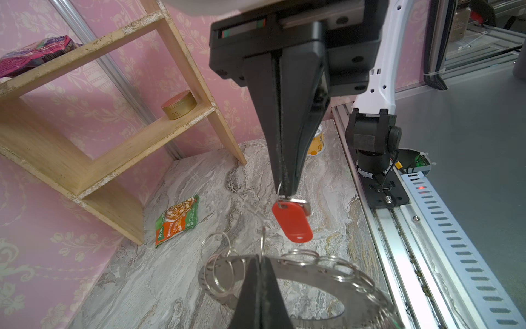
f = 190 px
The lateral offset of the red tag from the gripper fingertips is 2.2 cm to the right.
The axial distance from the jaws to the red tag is 3.5 cm.
